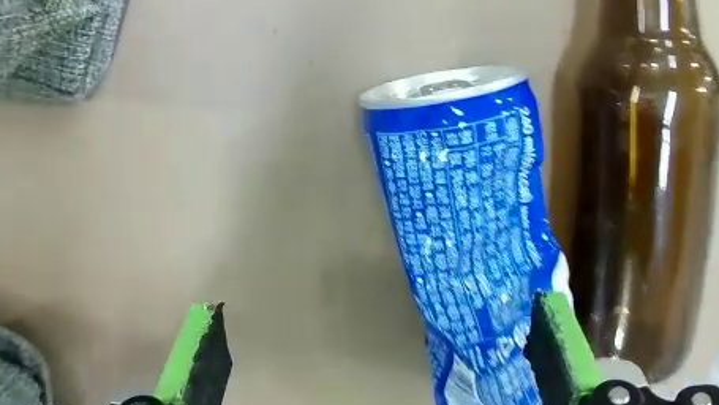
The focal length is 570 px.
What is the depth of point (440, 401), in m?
0.179
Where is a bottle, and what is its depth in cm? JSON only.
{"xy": [634, 105], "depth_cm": 16.3}
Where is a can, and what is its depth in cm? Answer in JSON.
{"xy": [468, 255], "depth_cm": 15.6}
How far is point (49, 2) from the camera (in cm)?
13.2
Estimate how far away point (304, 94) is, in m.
0.187
